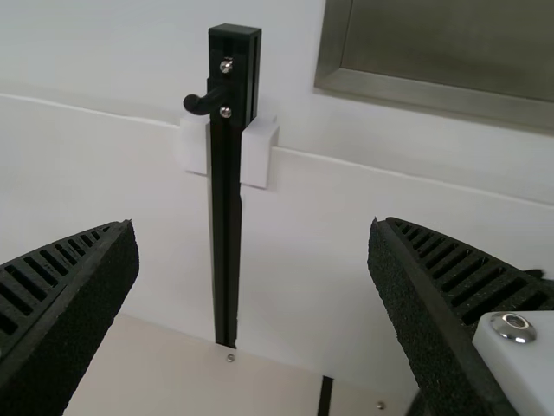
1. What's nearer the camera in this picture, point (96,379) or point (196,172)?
Point (196,172)
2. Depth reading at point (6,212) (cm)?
55.1 centimeters
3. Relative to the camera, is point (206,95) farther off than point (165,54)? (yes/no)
No
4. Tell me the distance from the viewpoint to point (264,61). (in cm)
46.7 centimeters
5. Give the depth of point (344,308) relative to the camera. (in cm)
47.3 centimeters
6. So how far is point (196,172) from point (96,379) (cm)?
39.2 centimeters
